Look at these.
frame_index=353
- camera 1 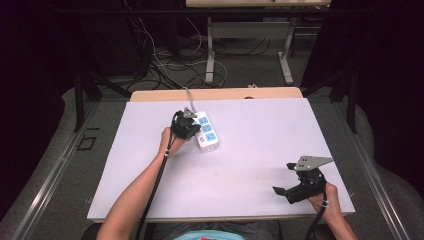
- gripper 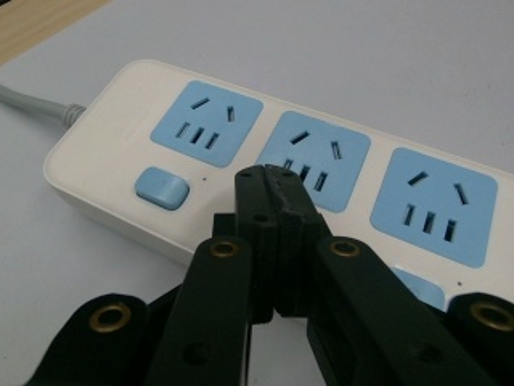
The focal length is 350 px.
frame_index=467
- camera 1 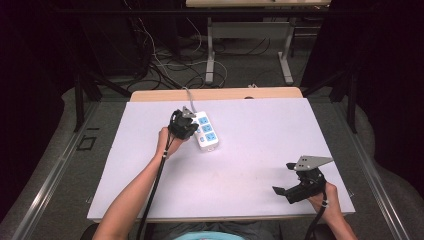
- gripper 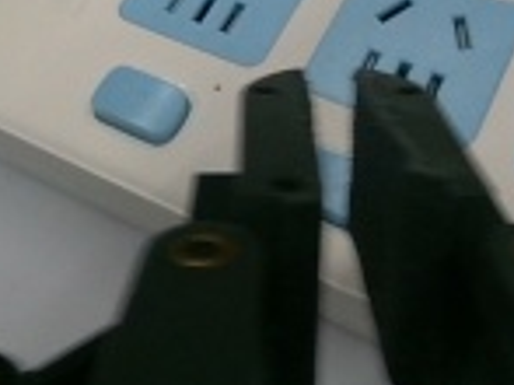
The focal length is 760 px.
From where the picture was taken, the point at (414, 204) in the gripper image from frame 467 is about 84 mm away.
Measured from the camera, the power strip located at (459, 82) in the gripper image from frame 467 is 138 mm away.
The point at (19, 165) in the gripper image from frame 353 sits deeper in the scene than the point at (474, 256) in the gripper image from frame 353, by 55 mm.
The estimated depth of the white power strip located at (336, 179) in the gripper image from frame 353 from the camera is 120 mm.
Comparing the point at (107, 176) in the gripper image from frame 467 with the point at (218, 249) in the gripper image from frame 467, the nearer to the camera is the point at (218, 249) in the gripper image from frame 467.
